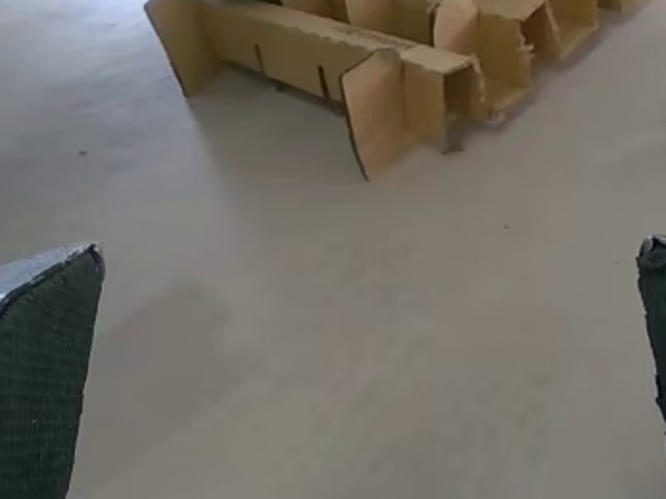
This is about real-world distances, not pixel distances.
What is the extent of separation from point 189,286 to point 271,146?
86 millimetres

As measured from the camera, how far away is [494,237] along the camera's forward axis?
0.851 ft

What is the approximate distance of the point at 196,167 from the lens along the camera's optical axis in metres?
0.341

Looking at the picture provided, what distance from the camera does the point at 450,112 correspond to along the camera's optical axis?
0.296m

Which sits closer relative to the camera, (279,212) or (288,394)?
(288,394)

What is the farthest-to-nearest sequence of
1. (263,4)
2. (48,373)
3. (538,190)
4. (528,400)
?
1. (263,4)
2. (538,190)
3. (528,400)
4. (48,373)

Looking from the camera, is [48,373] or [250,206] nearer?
[48,373]

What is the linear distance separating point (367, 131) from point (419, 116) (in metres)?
0.021

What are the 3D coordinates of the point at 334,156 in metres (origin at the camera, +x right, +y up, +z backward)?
(0.000, 0.040, -0.319)

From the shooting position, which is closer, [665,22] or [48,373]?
[48,373]

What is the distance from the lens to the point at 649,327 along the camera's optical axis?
10.1 cm

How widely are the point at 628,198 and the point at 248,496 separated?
0.504 ft

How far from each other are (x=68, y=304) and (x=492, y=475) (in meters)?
0.140

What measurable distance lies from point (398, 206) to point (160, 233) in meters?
0.100

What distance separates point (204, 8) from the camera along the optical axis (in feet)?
1.229

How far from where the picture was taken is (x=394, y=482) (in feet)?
0.668

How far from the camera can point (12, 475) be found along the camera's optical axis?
72 millimetres

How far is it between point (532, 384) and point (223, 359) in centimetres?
9.9

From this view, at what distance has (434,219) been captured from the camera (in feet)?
0.897

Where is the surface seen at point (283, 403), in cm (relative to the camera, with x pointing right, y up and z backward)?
(-1.6, -4.6, -23.2)

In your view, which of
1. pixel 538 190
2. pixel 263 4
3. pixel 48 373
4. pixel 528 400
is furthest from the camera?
pixel 263 4

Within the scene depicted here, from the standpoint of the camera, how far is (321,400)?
0.755 ft

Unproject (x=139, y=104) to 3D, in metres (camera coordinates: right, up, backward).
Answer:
(-0.103, 0.077, -0.397)
